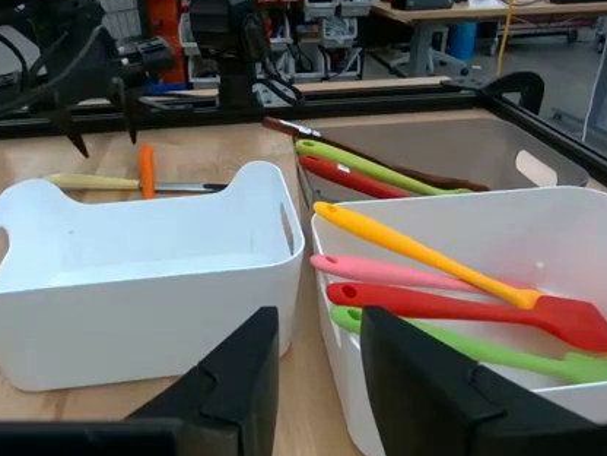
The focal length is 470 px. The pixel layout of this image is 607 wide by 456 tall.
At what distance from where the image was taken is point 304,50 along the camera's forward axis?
227.9 centimetres

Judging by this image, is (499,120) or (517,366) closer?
(517,366)

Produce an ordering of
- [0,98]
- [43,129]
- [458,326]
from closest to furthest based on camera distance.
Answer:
[458,326] → [0,98] → [43,129]

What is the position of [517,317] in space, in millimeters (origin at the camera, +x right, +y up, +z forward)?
(118, -50, 268)

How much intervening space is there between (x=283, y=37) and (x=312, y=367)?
6.769ft

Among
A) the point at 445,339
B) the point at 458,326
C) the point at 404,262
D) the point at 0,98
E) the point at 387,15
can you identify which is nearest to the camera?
the point at 445,339

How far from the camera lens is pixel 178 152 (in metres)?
0.59

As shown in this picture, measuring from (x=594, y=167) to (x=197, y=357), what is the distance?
468 mm

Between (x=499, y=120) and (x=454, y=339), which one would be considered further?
(x=499, y=120)

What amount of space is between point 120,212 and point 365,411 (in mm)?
235

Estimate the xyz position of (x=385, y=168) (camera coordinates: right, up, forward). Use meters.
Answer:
(0.066, 0.048, 0.393)

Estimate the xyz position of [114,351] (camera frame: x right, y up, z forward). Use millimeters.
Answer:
(-108, -70, 260)

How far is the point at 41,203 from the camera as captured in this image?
334 millimetres

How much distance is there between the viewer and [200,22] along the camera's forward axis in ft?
1.94

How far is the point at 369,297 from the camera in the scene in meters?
0.22

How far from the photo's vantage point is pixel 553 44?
4.83m

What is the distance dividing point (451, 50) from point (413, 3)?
1678mm

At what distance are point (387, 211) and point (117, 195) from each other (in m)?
0.31

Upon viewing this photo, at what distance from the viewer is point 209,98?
70.1 centimetres

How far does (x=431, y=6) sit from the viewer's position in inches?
88.32

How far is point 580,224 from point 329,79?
2108mm

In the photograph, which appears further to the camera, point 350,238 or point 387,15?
point 387,15

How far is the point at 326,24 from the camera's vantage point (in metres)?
2.14
